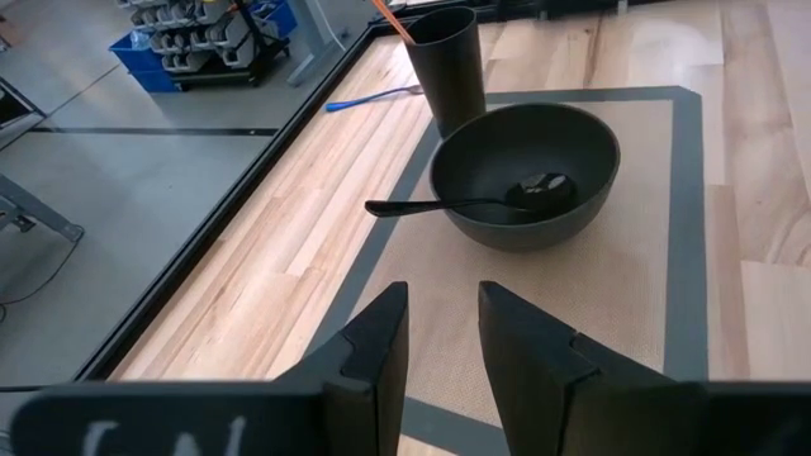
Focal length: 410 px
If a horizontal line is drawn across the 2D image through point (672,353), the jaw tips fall above it.
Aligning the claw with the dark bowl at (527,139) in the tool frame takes 4.0 inches to the right and 0.2 inches up.
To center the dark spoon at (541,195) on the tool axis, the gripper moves 4.1 inches to the right and 1.4 inches down.
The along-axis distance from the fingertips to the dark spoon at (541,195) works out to 9.9 inches.
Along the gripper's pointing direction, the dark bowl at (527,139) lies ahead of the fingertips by 11.9 inches.
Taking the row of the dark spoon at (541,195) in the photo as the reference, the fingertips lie below it.
